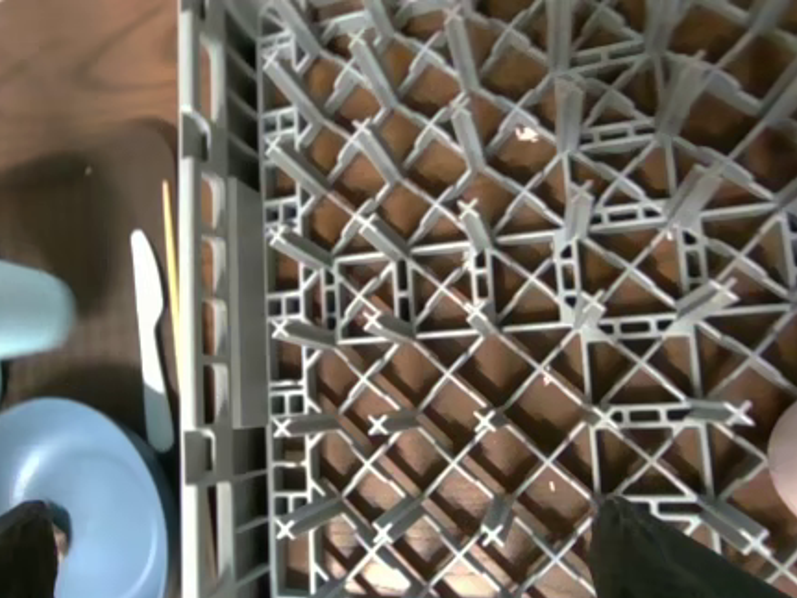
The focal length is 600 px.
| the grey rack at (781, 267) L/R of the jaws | right |
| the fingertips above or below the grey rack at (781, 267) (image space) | below |
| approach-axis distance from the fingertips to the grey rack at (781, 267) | 9 inches |
